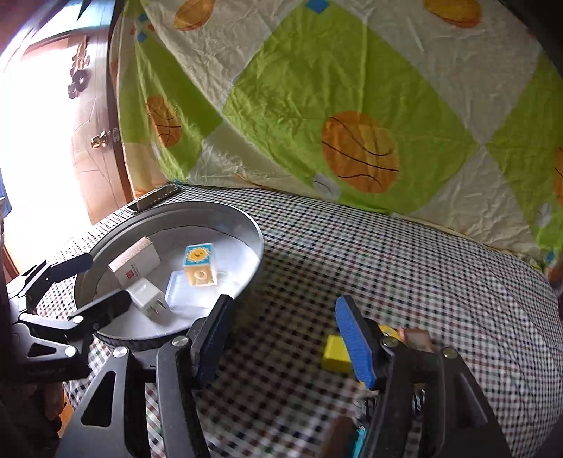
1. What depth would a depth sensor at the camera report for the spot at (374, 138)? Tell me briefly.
Roughly 13.1 in.
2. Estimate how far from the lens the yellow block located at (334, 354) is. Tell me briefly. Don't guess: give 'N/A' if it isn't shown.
6.7 in from the camera.
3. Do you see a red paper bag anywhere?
no
